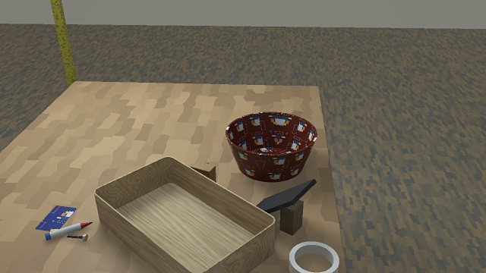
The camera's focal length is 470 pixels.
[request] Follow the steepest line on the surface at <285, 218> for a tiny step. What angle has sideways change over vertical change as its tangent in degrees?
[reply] 0 degrees
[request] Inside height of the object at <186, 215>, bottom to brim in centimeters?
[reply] 7.7 cm
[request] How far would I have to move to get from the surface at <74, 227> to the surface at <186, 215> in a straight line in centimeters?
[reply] 24.2 cm
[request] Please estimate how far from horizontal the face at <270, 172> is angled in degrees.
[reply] 72 degrees
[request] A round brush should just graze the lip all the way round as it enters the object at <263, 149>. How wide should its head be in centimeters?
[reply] 22.6 cm
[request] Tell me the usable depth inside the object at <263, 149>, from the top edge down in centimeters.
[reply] 9.6 cm
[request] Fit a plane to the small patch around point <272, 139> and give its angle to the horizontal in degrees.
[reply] 72 degrees
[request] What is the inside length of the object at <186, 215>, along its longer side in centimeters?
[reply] 35.5 cm
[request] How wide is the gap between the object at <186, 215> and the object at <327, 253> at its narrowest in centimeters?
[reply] 3.7 cm
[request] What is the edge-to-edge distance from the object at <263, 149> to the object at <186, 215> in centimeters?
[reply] 12.0 cm
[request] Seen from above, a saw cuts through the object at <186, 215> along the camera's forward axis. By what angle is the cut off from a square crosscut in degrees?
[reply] 45 degrees
